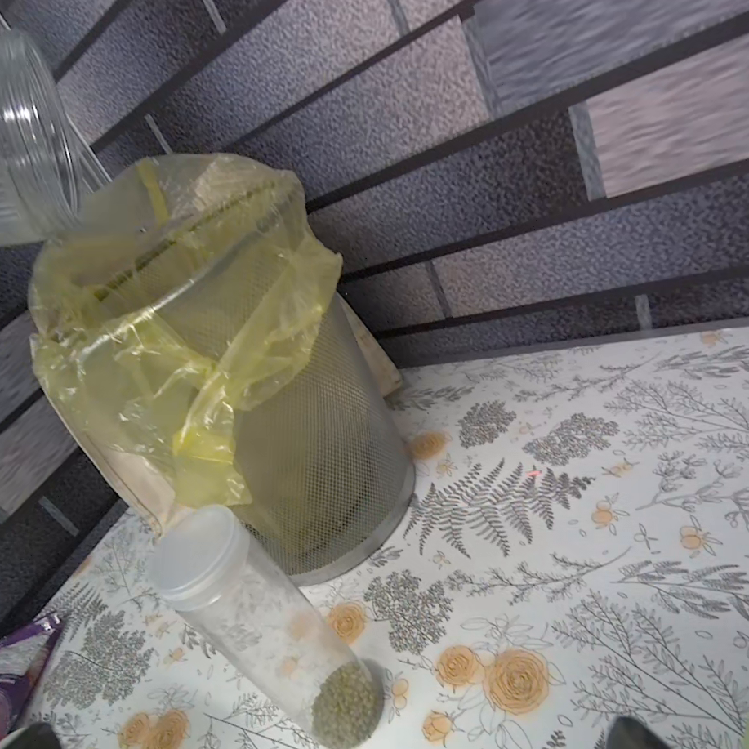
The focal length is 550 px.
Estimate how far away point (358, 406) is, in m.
0.460
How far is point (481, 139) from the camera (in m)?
0.518
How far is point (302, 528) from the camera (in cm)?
45.9
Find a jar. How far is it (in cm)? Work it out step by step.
Location: (233, 595)
Edges: (233, 664), (306, 600)
Size in pixels = √((306 − 233)² + (664 − 600)²) = 97 px
Real size ≈ 5.2 cm
Depth = focal length × real size ÷ size in pixels = 550 × 5.2 ÷ 97 = 29.5 cm
